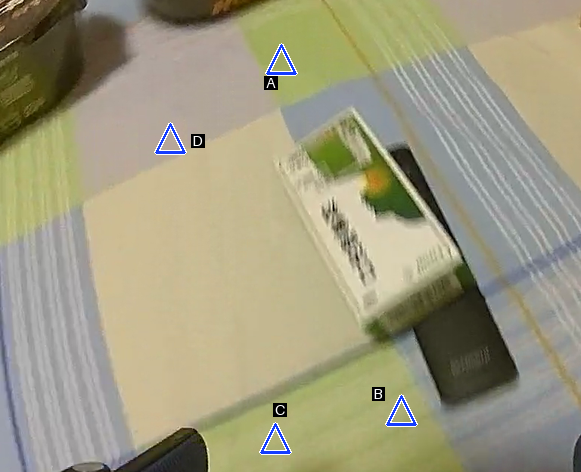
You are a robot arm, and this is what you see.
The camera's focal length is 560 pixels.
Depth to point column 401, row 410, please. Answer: 258 millimetres
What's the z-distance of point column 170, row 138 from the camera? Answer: 375 millimetres
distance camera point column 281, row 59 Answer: 400 millimetres
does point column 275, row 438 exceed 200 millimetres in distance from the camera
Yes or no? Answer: Yes
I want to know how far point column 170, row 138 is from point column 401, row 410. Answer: 232 millimetres
